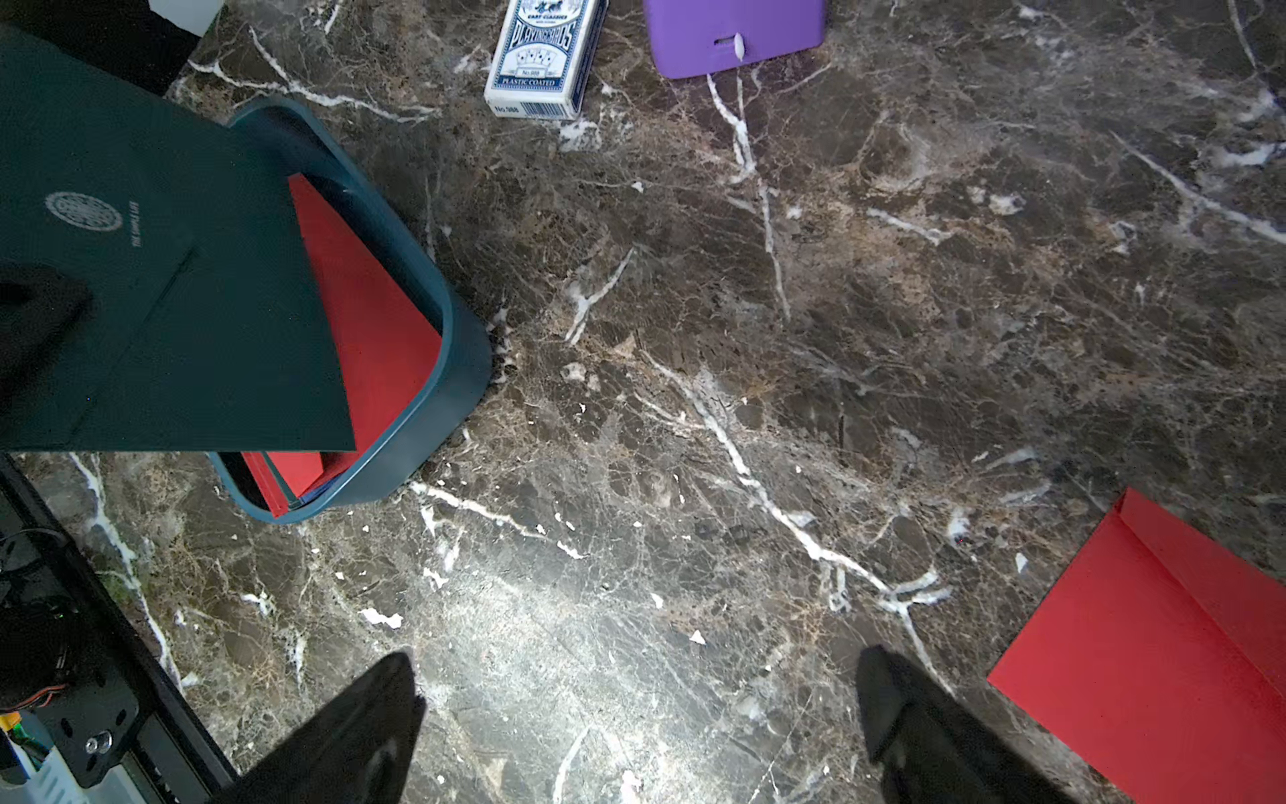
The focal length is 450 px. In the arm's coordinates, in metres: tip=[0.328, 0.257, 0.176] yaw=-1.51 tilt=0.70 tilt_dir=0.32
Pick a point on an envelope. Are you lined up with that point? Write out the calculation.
Envelope: at (1145, 660)
Spot straight below the gripper: (701, 574)
Gap right in the picture: about 0.202 m
Gap up in the picture: about -0.028 m
Picture right, in the arm's axes = (cos(yaw), sin(yaw)) = (cos(-1.51), sin(-1.51)) = (0.061, -0.998)
Picture up, in the arm's axes = (-sin(yaw), cos(yaw)) = (0.998, 0.061)
Move = gap right * picture right + gap up * picture up = 0.202 * (0.061, -0.998) + (-0.028) * (0.998, 0.061) = (-0.016, -0.203) m
New position = tip + move = (0.328, 0.257) + (-0.016, -0.203) = (0.312, 0.054) m
Distance to move = sqrt((-0.016)^2 + (-0.203)^2) = 0.204 m
Lined up (within 0.02 m)? 0.204 >= 0.02, so no
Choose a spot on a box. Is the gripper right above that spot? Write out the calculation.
Box: at (546, 45)
Spot straight below the gripper: (701, 574)
Gap right in the picture: about -0.096 m
Gap up in the picture: about 0.321 m
Picture right, in the arm's axes = (cos(yaw), sin(yaw)) = (cos(-1.51), sin(-1.51)) = (0.061, -0.998)
Picture up, in the arm's axes = (-sin(yaw), cos(yaw)) = (0.998, 0.061)
Move = gap right * picture right + gap up * picture up = -0.096 * (0.061, -0.998) + 0.321 * (0.998, 0.061) = (0.315, 0.115) m
New position = tip + move = (0.328, 0.257) + (0.315, 0.115) = (0.643, 0.372) m
Distance to move = sqrt(0.315^2 + 0.115^2) = 0.335 m
Lined up (within 0.02 m)? 0.335 >= 0.02, so no
